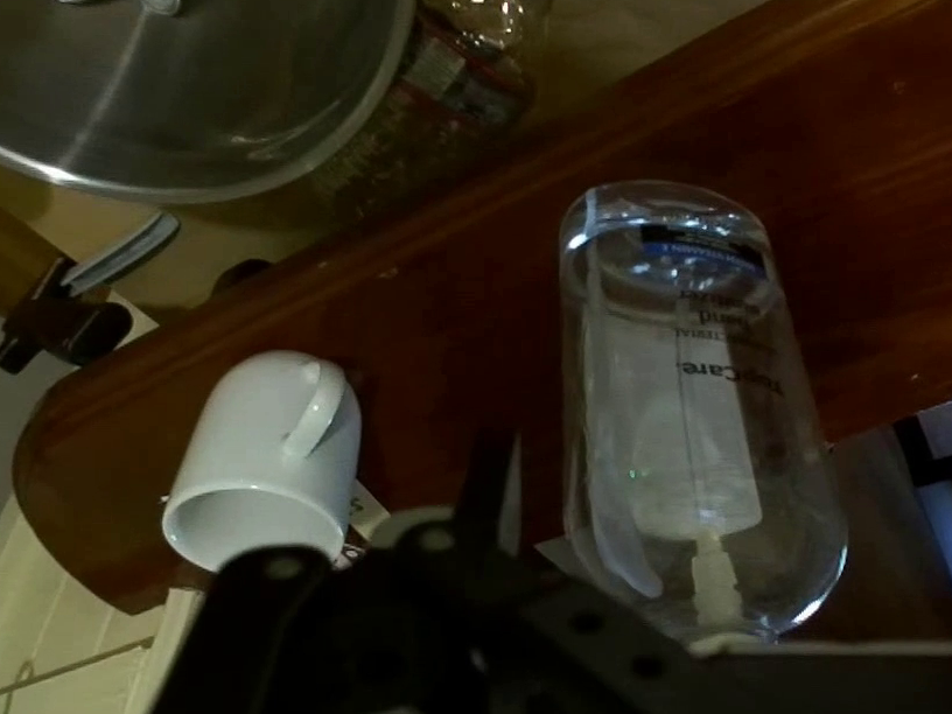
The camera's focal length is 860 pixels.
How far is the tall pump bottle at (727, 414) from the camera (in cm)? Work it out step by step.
Physical size ≈ 9.2 cm
Edge pixels: (562, 407), (817, 419)
Size in the image = √((817 - 562)² + (419 - 407)²) = 255 px
Depth = focal length · physical size / size in the image = 860 · 9.2 / 255 = 31.0 cm
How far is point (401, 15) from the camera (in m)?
0.347
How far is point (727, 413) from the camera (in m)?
0.287
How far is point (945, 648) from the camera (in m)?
0.097
